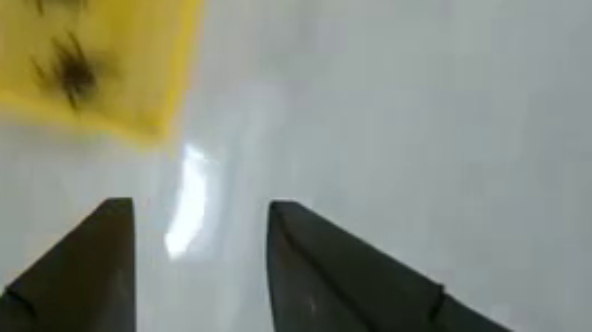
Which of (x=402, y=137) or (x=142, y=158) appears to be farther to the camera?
(x=402, y=137)

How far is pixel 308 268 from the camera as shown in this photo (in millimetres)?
90

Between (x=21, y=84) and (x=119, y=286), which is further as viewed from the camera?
(x=21, y=84)

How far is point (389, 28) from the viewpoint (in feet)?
1.100

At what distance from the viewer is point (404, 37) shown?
33.8cm

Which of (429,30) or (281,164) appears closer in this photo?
(281,164)

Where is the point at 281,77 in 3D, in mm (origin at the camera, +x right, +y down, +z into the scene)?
(-7, -38, 314)

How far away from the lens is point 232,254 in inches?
11.87

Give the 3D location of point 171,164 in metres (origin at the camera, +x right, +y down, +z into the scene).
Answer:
(-0.051, 0.000, 0.293)

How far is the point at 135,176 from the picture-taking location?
287 millimetres

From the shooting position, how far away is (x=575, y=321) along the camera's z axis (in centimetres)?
36.3

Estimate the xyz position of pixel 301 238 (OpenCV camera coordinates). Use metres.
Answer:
(0.000, 0.009, 0.094)

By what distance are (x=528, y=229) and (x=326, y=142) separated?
4.07 inches

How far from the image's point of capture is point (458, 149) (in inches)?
13.58

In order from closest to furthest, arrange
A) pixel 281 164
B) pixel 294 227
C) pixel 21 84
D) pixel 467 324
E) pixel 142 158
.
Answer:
1. pixel 467 324
2. pixel 294 227
3. pixel 21 84
4. pixel 142 158
5. pixel 281 164

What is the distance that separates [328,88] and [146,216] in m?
0.097

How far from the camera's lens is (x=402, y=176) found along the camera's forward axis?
33.4cm

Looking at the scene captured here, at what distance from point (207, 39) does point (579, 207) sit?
190 millimetres

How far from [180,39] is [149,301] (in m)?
0.109

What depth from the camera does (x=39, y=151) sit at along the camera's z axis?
0.272 m

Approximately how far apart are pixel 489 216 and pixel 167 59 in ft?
0.567

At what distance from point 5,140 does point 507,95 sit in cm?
22.6

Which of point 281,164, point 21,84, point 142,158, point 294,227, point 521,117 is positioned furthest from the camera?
point 521,117
